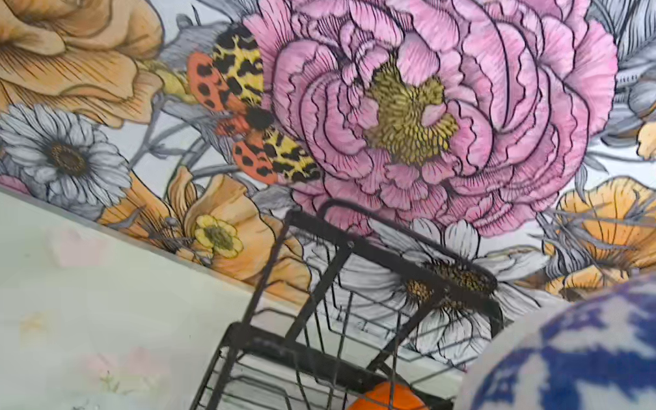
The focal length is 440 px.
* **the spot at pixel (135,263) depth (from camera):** 0.571 m
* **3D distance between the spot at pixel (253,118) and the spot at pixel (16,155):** 0.284 m
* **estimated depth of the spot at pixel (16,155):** 0.578 m
